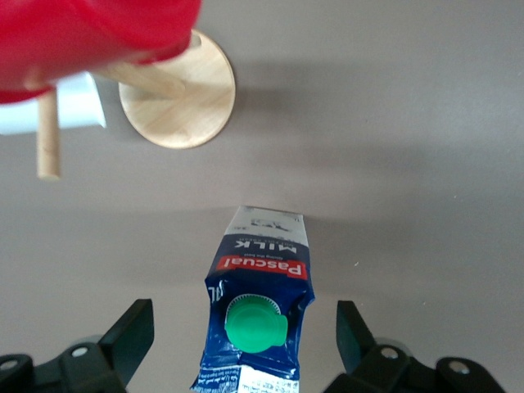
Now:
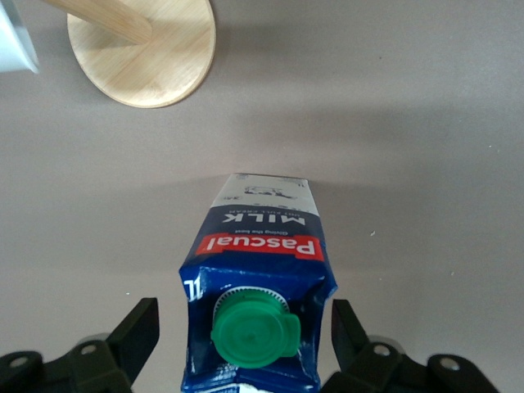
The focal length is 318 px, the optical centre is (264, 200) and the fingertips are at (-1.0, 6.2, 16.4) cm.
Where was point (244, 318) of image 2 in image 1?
[248, 316]
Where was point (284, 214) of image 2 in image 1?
[281, 244]
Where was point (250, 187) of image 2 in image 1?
[255, 219]
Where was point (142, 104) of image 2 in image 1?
[171, 145]
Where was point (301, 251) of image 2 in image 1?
[291, 272]
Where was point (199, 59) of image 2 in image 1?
[220, 113]
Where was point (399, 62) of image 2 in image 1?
[381, 123]
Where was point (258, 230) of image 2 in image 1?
[261, 254]
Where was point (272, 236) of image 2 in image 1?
[271, 259]
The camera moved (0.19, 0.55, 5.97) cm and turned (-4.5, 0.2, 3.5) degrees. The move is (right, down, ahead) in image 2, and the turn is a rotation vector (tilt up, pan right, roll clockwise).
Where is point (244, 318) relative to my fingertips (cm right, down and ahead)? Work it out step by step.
Match in image 1: (248, 316)
Lens distortion: small
Without the rotation = (248, 316) rotated by (4.5, -0.2, -3.5) degrees = (253, 289)
Parallax in y = 289 - 318 = -29 px
Pixels from centre = 289 - 200 = 89 px
Depth = (focal length · move down - pixels from centre · move ahead) / parallax = (318 · 0.55 - 89 · 5.97) / (-29) = (174.9 - 531.33) / (-29) = -356.43 / (-29) = 12.3 cm
Right of the camera = (x - centre x) · depth / focal length = (244 - 264) · 12.3 / 318 = -0.8 cm
Down from the camera = (y - centre y) · depth / focal length = (318 - 200) · 12.3 / 318 = 4.6 cm
Offset = (right, down, depth) - fingertips = (-0.8, 4.6, 12.3) - (-1.0, 6.2, 16.4) = (0.2, -1.6, -4.1) cm
Is that point where the fingertips would close? no
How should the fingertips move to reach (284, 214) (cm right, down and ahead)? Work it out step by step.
Match in image 1: (281, 244)
Lens distortion: small
Without the rotation = (281, 244) rotated by (4.5, -0.2, -3.5) degrees = (282, 218)
Parallax in y = 218 - 214 = 4 px, too small to triangulate
Depth by eye ≈ 19.2 cm
Right of the camera = (x - centre x) · depth / focal length = (284 - 264) · 19.2 / 318 = 1.2 cm
Down from the camera = (y - centre y) · depth / focal length = (214 - 200) · 19.2 / 318 = 0.8 cm
Offset = (right, down, depth) - fingertips = (1.2, 0.8, 19.2) - (-1.0, 6.2, 16.4) = (2.2, -5.4, 2.8) cm
Is that point where the fingertips would close? no
